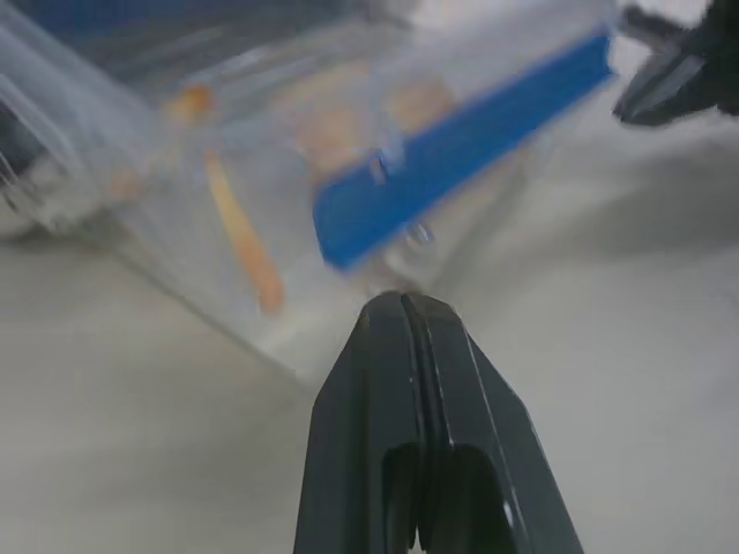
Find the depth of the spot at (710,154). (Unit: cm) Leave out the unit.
23.5
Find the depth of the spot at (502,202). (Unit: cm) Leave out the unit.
20.6
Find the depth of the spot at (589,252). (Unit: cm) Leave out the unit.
19.0
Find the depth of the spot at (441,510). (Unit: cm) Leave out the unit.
6.0
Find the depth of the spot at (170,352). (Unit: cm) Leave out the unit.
15.1
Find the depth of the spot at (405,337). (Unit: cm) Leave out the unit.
7.1
